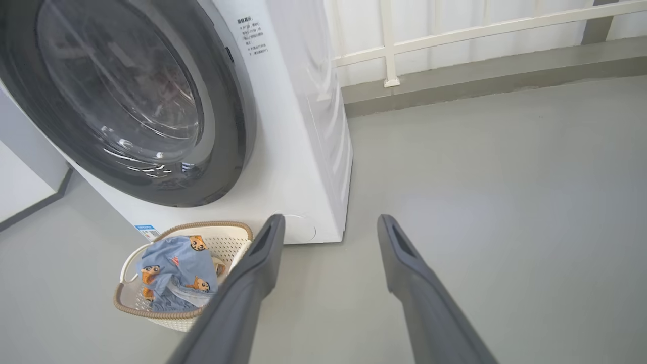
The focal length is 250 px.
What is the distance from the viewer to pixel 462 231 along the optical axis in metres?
0.55

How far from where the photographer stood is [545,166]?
632 millimetres

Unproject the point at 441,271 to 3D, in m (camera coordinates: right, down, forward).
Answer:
(0.237, 0.183, 0.494)

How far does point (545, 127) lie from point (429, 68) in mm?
601

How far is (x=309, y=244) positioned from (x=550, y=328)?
1.578 ft

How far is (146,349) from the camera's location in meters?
0.53

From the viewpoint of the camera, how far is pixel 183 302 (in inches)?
20.57

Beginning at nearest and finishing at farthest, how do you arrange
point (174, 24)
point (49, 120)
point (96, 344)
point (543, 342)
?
1. point (174, 24)
2. point (543, 342)
3. point (49, 120)
4. point (96, 344)

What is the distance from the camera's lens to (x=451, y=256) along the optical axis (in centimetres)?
51.5

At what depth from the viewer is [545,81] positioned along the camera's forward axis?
92.4 cm

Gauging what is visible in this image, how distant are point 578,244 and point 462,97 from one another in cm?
73.2

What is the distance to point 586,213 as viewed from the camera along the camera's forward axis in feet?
1.64

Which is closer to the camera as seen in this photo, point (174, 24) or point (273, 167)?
point (174, 24)

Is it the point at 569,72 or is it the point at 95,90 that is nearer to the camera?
the point at 95,90

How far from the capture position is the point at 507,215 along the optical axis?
0.55 meters

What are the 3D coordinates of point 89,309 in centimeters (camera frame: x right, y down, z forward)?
(-65.8, 36.6, 66.8)

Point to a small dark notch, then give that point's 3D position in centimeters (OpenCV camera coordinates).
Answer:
(230, 53), at (-12.4, -16.8, 33.1)

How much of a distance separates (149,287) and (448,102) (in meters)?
1.16
